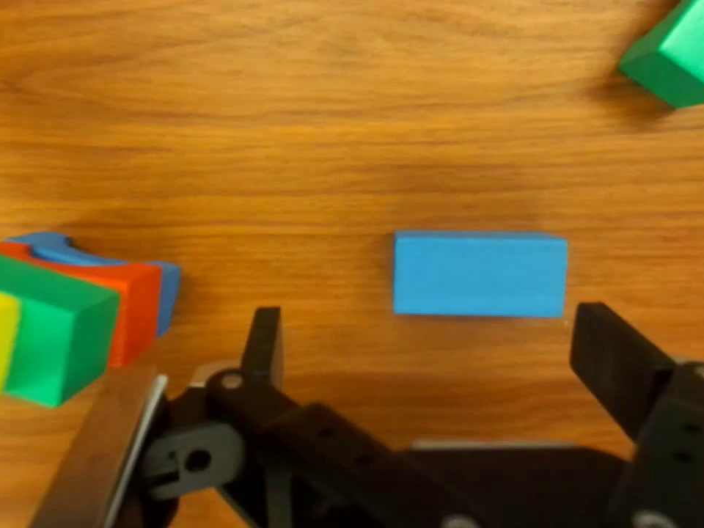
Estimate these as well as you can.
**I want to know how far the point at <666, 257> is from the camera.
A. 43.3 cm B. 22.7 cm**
B. 22.7 cm

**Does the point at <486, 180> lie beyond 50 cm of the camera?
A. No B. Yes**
A. No

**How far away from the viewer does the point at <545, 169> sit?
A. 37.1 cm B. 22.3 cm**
B. 22.3 cm

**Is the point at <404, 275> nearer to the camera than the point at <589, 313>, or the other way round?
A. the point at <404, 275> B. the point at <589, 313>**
B. the point at <589, 313>

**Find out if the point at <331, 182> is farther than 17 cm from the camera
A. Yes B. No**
A. Yes

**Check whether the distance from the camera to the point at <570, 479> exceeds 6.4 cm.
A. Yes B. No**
A. Yes

